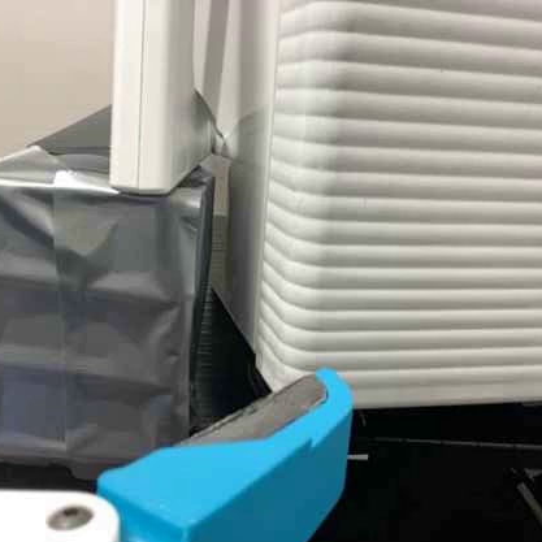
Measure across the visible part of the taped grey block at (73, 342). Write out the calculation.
Actual size ≈ 12.4 cm
Edges: (64, 465), (87, 153)
Size in the image = √((87 - 64)² + (465 - 153)²) = 313 px
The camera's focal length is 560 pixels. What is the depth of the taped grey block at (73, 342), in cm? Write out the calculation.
Distance = focal length × actual size / size in the image = 560 × 12.4 / 313 = 22.2 cm
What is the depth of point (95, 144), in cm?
24.2
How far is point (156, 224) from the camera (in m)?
0.20
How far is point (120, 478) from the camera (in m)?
0.08
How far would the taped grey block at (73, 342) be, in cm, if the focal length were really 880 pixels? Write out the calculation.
Distance = focal length × actual size / size in the image = 880 × 12.4 / 313 = 34.9 cm
